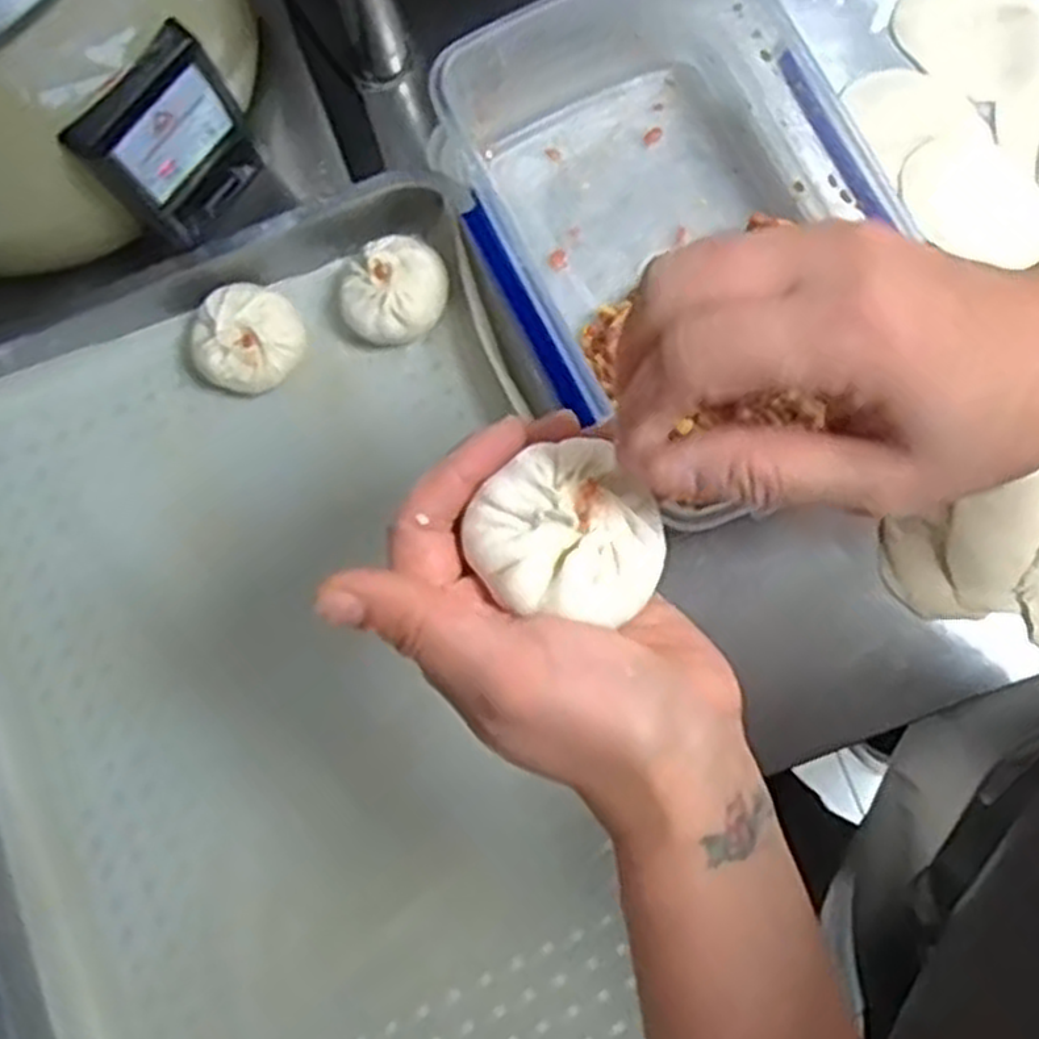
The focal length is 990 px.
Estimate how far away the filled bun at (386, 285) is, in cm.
59.7
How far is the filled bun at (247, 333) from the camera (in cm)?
58.8
